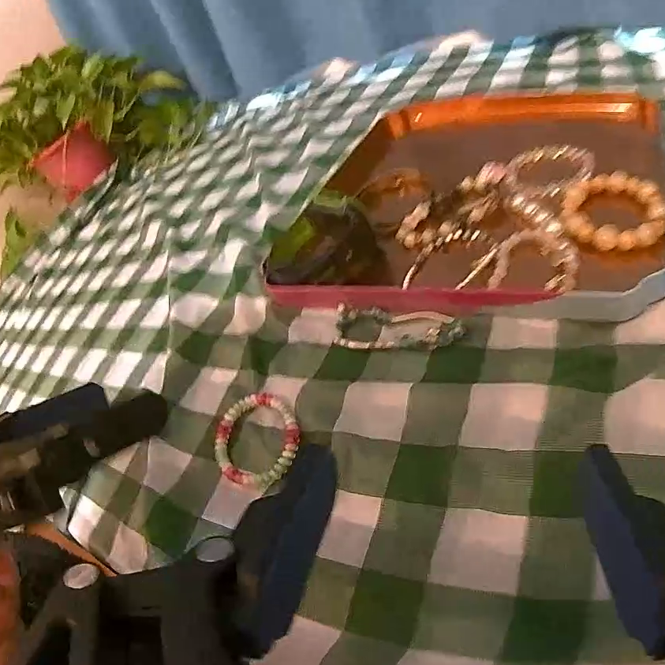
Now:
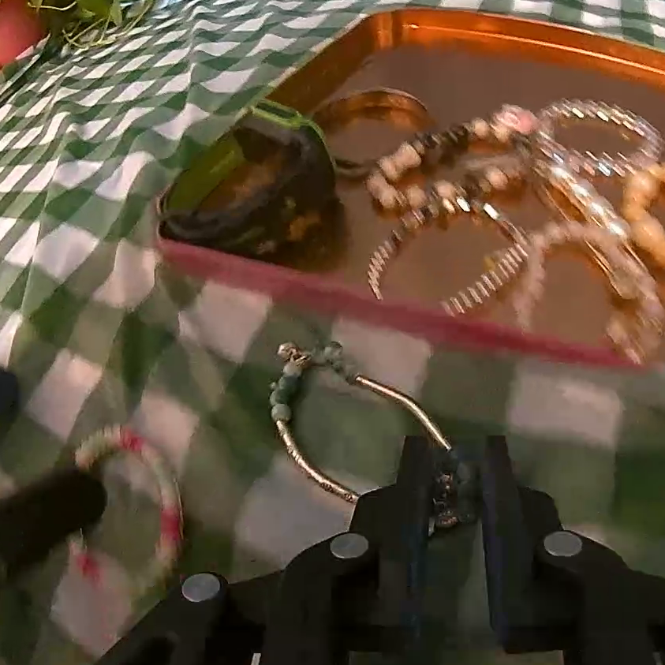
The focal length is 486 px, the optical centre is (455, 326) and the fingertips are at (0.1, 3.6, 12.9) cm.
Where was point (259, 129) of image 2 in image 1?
[320, 211]
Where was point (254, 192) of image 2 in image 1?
[324, 251]
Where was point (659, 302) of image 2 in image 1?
[578, 261]
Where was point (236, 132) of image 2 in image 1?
[305, 216]
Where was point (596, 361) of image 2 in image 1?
[535, 299]
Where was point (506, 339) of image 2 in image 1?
[481, 297]
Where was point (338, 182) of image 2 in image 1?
[378, 238]
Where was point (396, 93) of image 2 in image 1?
[410, 171]
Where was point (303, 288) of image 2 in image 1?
[360, 294]
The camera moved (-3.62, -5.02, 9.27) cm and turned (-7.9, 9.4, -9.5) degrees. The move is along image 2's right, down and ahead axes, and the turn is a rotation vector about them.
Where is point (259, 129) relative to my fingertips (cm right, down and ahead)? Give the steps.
Same point in image 1: (320, 211)
Lens distortion: too large to triangulate
Estimated depth ≈ 16.9 cm
Right of the camera ≈ -7.7 cm
Down from the camera ≈ -7.7 cm
Offset = (right, down, depth) - fingertips = (-7.7, -7.7, 16.9) - (0.1, 3.6, 12.9) = (-7.8, -11.3, 4.0) cm
Between the fingers? no
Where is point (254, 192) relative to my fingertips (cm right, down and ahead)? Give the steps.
Same point in image 1: (324, 251)
Lens distortion: too large to triangulate
Estimated depth ≈ 16.5 cm
Right of the camera ≈ -7.5 cm
Down from the camera ≈ -5.0 cm
Offset = (right, down, depth) - fingertips = (-7.5, -5.0, 16.5) - (0.1, 3.6, 12.9) = (-7.6, -8.6, 3.6) cm
Between the fingers? no
